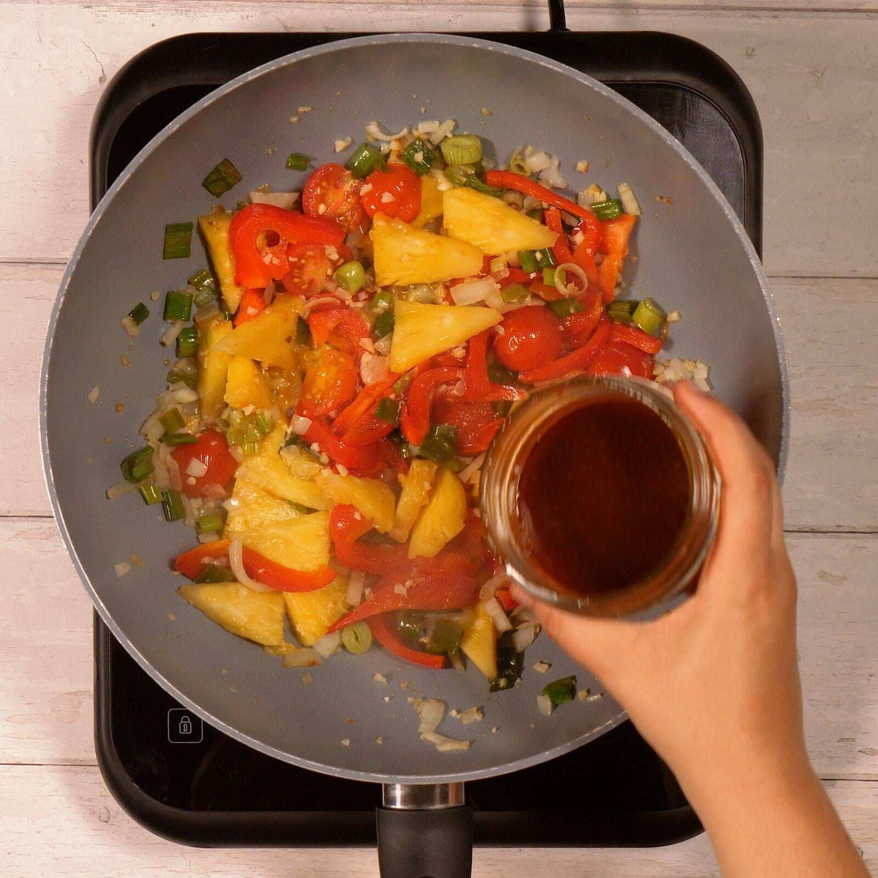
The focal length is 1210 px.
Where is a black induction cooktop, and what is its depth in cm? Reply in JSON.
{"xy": [336, 808], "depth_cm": 50.2}
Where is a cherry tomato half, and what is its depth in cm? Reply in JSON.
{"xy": [209, 459], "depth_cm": 49.2}
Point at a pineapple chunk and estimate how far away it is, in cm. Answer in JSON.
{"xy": [491, 223], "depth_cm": 48.1}
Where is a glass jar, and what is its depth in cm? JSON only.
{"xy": [511, 474], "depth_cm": 42.8}
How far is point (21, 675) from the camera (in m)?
0.517
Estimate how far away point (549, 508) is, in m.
0.426
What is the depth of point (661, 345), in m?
0.500
